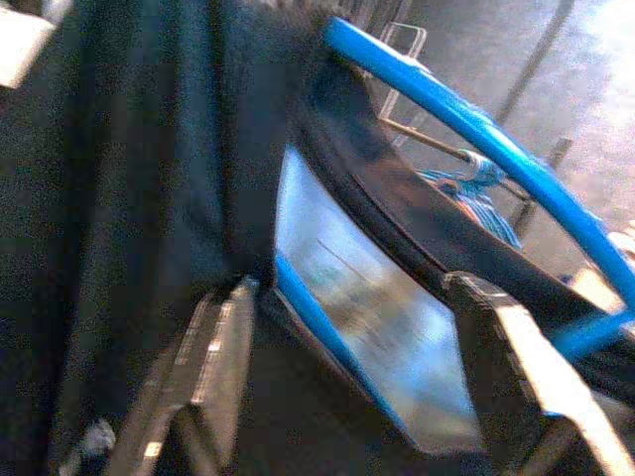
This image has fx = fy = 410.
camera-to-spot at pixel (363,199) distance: 11.5 cm
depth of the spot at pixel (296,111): 9.0 cm
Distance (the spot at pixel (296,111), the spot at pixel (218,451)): 7.0 cm
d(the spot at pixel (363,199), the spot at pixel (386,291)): 2.9 cm
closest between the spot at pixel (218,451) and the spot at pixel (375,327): the spot at pixel (218,451)
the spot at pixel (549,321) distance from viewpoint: 11.3 cm
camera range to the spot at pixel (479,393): 8.2 cm
